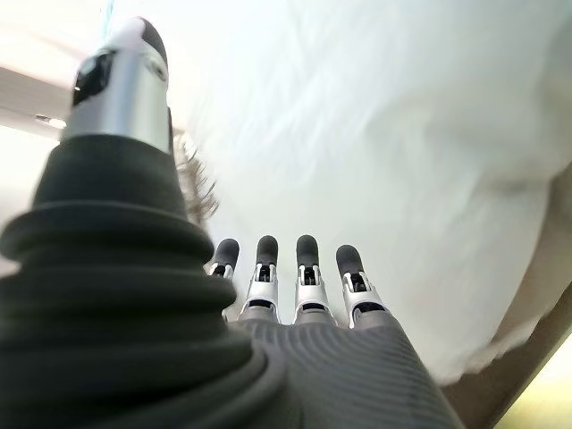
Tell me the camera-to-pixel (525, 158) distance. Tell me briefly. Seen from the camera, pixel (525, 158) lies at a depth of 22 cm.
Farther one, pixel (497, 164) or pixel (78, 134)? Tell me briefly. From the camera's viewpoint, the farther of pixel (497, 164) and pixel (78, 134) is pixel (497, 164).
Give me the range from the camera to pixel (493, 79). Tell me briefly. Measured from the camera, pixel (493, 79) is 21 cm away.
